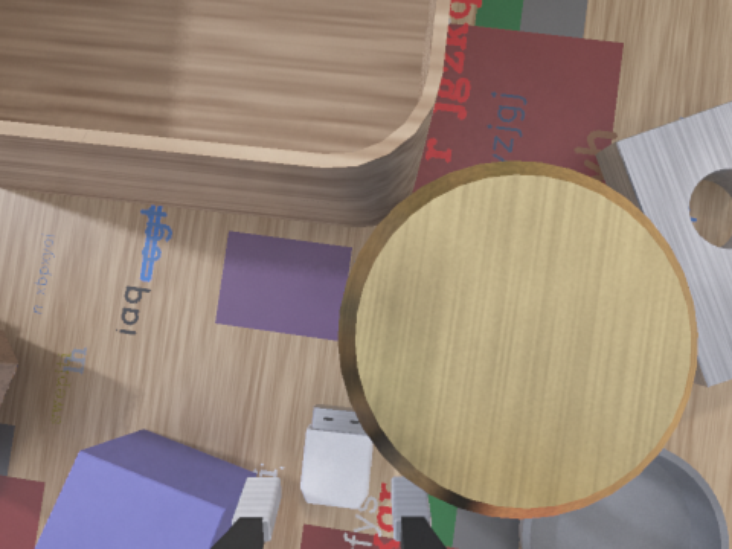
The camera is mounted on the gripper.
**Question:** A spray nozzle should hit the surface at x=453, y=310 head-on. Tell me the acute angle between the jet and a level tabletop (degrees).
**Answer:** 90 deg.

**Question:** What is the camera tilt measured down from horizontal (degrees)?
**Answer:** 87 deg.

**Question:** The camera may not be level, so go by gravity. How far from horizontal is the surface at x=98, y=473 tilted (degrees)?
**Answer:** 8 deg.

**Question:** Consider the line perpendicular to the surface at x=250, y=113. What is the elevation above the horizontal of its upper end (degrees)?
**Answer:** 90 deg.

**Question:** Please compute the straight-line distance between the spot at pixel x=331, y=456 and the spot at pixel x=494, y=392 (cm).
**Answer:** 12 cm.

